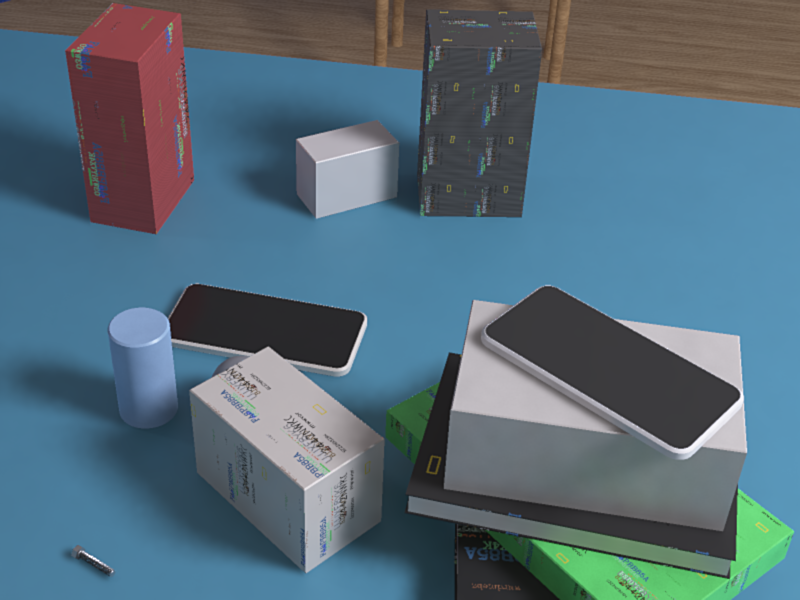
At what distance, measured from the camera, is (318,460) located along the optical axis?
0.763m

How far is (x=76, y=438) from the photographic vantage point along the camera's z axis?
879 millimetres

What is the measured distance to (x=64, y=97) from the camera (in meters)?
1.243

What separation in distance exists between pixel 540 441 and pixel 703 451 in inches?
3.62

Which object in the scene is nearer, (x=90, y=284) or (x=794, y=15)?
(x=90, y=284)

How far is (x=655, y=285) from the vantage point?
1041mm

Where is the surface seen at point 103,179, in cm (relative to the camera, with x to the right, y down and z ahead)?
(-25.1, -10.2, 104.6)

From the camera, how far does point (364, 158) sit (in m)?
1.082

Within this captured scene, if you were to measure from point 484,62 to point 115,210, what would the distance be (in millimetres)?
339

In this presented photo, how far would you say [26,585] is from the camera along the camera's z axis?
30.69 inches

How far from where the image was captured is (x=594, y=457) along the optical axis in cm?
71.8

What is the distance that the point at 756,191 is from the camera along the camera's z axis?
1.158 meters

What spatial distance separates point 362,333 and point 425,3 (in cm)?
245.0

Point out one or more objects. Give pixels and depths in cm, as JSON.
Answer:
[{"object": "phone", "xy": [614, 371], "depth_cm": 73.1}]

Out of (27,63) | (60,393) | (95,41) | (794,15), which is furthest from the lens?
(794,15)

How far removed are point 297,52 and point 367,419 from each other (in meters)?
2.261

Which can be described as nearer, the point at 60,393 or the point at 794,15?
the point at 60,393

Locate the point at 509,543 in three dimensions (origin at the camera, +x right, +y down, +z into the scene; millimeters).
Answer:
(68, 152, 773)
